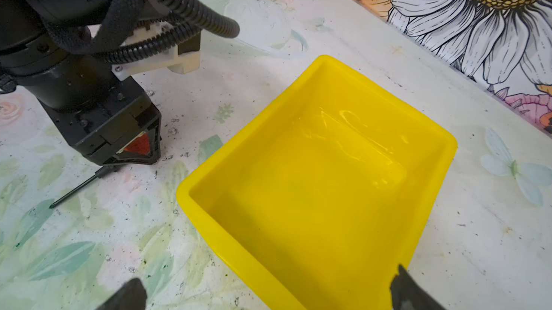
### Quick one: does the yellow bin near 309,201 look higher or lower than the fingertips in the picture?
Higher

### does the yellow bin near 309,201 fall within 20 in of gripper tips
Yes

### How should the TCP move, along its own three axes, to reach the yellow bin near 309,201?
Right by 1.9 in, then down by 3.7 in, then forward by 6.6 in

